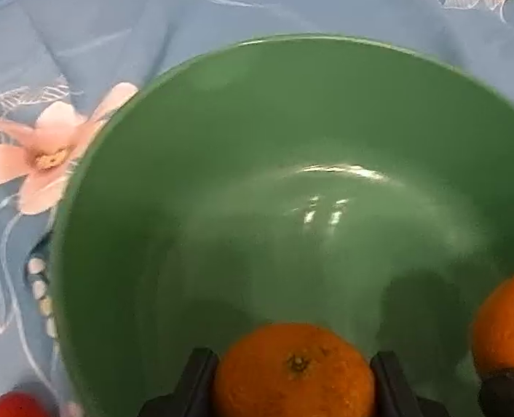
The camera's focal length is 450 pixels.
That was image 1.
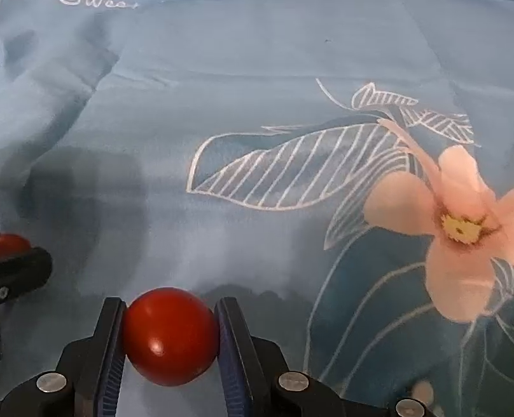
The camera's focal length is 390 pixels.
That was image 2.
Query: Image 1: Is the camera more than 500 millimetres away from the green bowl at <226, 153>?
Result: No.
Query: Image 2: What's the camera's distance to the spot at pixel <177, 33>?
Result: 295 millimetres.
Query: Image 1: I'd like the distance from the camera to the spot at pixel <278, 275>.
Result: 205 millimetres.
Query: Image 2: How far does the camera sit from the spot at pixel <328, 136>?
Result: 169 millimetres.
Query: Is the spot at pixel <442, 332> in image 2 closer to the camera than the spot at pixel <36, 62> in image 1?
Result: Yes.
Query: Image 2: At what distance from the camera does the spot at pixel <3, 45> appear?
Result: 280 millimetres.
